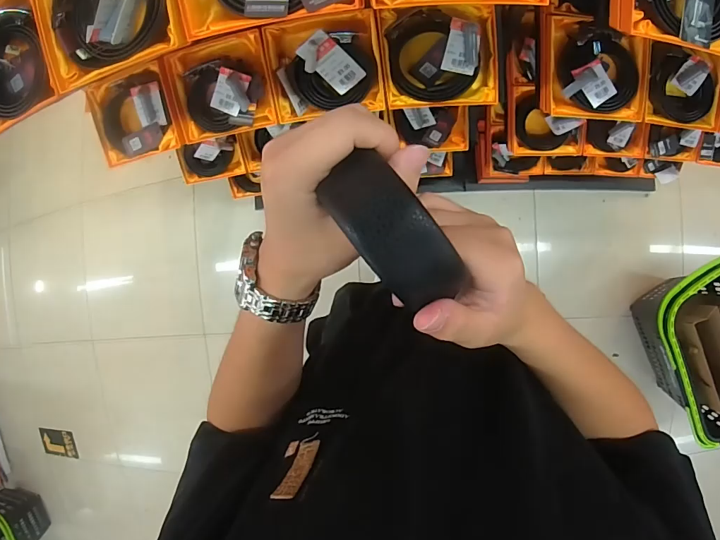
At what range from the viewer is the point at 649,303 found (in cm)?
115.7

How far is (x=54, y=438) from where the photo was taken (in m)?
1.72

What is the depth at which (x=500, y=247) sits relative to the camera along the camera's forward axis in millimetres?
220

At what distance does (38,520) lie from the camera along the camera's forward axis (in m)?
1.68

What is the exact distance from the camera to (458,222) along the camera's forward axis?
0.24m

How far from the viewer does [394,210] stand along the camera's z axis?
19.0cm

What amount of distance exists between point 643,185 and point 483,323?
1.44 m

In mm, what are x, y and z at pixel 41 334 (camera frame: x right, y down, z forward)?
(-1598, 251, 1734)

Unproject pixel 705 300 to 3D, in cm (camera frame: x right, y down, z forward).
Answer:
(110.0, 5.3, 107.3)

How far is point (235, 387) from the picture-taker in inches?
12.82

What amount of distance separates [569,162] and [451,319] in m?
1.07

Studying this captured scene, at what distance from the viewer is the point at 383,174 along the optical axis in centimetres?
19.5

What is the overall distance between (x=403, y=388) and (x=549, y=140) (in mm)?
705

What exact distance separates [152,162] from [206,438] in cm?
143.8

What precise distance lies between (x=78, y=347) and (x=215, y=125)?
1684 millimetres

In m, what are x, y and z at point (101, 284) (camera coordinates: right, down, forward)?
(-1.113, 0.023, 1.640)

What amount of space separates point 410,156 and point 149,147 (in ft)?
1.83

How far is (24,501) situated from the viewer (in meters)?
1.66
